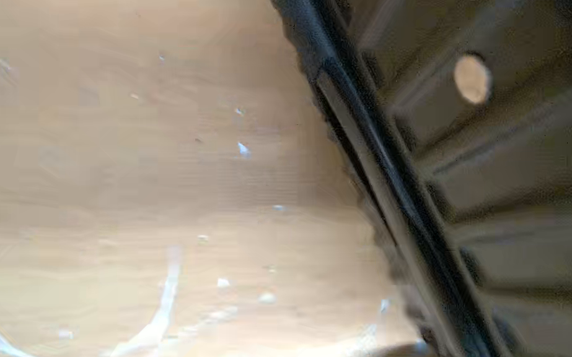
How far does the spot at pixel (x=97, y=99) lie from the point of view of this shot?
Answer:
254 mm
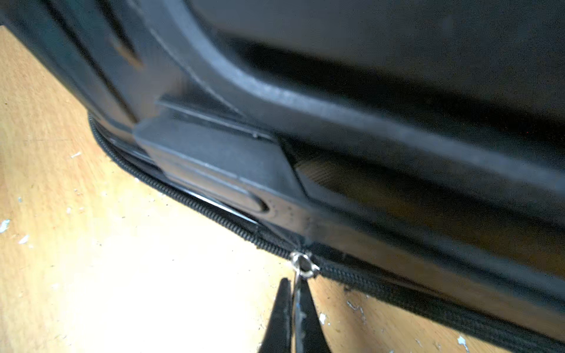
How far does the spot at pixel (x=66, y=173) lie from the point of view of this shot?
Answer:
204 mm
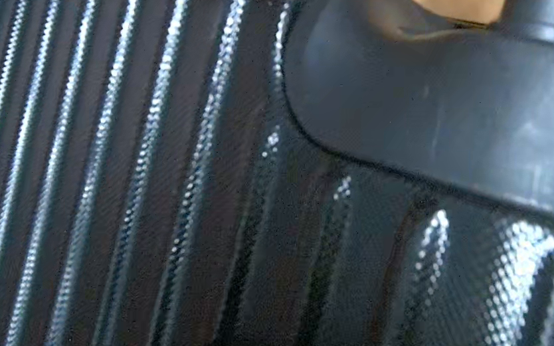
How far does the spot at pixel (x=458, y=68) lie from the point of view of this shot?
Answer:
77 mm
